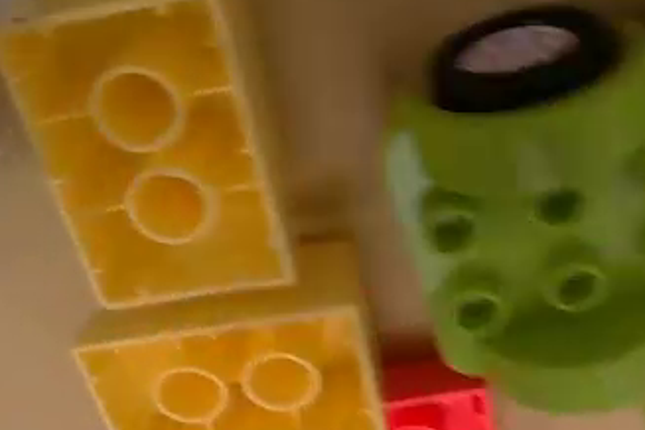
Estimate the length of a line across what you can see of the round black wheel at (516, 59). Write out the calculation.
Physical size ≈ 2.8 cm
Endpoints: (433, 76), (618, 39)
Size in the image = √((618 - 433)² + (76 - 39)²) = 189 px
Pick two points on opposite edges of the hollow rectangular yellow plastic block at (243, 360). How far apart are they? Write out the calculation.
Physical size ≈ 5.0 cm
Endpoints: (91, 388), (367, 339)
Size in the image = √((367 - 91)² + (388 - 339)²) = 280 px
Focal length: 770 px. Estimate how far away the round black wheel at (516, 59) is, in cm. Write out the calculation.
Distance from the camera = focal length × physical size / size in the image = 770 × 2.8 / 189 = 11.4 cm
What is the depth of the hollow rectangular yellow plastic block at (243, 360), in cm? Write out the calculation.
Distance from the camera = focal length × physical size / size in the image = 770 × 5.0 / 280 = 13.8 cm
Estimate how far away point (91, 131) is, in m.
0.118
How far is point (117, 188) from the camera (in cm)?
12.2
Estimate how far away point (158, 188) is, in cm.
12.3
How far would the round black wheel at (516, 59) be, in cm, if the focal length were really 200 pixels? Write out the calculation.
Distance from the camera = focal length × physical size / size in the image = 200 × 2.8 / 189 = 3.0 cm
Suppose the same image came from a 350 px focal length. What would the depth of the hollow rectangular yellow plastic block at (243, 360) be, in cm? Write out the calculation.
Distance from the camera = focal length × physical size / size in the image = 350 × 5.0 / 280 = 6.2 cm
